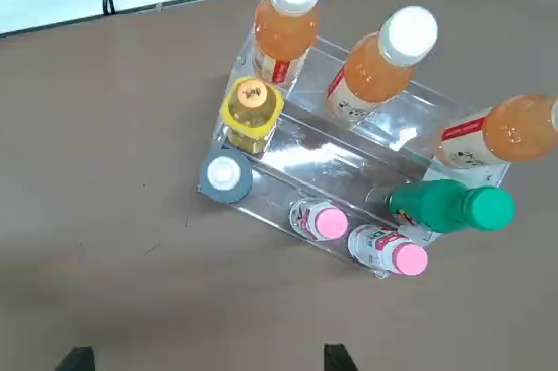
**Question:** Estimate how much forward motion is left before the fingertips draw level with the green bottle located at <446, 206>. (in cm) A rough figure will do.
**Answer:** 29 centimeters.

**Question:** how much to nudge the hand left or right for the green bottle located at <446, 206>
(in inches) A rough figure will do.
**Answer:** Right 10 inches.

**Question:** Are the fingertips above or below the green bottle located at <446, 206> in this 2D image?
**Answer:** In the 2D image, the fingertips are below the green bottle located at <446, 206>.

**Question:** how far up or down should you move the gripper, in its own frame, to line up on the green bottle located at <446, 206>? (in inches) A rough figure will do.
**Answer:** Up 1 inch.

